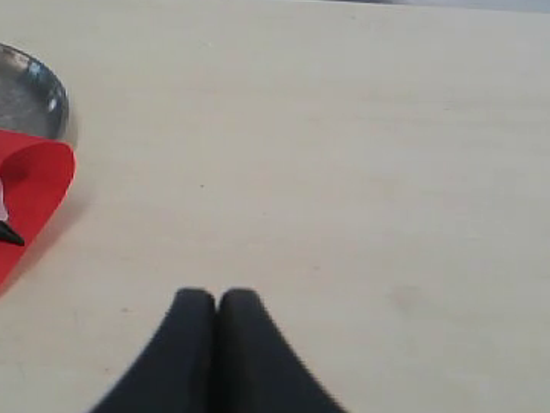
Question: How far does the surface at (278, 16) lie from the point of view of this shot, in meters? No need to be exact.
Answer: 0.60 meters

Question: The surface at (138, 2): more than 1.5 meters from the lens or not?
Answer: no

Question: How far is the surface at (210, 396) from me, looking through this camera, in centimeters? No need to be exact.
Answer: 9 centimeters

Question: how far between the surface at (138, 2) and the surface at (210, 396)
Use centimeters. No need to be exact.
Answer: 55 centimeters

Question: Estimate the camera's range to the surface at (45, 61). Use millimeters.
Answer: 522 millimeters

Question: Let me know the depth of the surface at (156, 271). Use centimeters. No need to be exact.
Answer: 37 centimeters

